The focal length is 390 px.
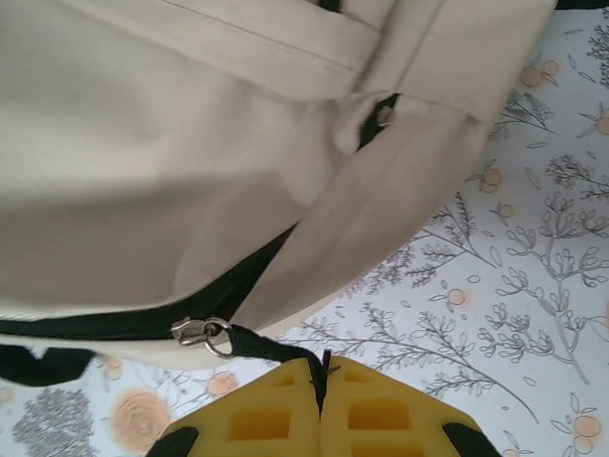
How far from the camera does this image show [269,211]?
182 millimetres

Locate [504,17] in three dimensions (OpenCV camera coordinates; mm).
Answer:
(91, -96, 175)

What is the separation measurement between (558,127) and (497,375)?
14.1 cm

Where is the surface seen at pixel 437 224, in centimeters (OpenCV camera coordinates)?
(7.5, -0.2, 22.0)

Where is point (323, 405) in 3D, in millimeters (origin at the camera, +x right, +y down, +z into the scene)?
(3, 31, 69)

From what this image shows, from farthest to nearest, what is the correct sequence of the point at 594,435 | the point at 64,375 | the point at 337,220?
1. the point at 64,375
2. the point at 594,435
3. the point at 337,220

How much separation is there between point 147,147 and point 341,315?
136 millimetres

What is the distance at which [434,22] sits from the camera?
178 millimetres

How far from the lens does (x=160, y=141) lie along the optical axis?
18.7cm

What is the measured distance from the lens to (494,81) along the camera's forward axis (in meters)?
0.182

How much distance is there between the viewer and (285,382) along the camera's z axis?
8.0 centimetres

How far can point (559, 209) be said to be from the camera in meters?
0.209

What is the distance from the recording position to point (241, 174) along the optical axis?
0.191 metres

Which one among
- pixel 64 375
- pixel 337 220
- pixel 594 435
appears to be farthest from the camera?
pixel 64 375

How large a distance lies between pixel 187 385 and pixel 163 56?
0.605ft

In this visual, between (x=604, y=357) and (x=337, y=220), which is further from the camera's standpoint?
(x=604, y=357)

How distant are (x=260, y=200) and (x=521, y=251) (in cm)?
14.5

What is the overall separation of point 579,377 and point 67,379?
0.980 feet

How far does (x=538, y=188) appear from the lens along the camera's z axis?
0.212 m

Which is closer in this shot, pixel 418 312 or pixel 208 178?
pixel 208 178

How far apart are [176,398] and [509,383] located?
0.632ft

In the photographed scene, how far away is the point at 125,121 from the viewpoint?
0.622 feet

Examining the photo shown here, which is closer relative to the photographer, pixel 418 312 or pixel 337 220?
pixel 337 220
